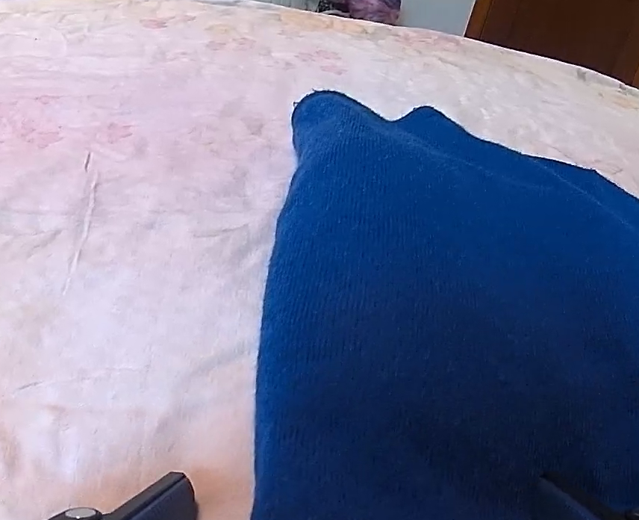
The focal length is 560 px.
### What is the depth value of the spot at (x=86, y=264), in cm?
21.2

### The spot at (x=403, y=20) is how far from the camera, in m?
2.211

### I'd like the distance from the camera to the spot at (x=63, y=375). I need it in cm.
16.8

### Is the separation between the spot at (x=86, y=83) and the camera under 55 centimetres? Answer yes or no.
yes

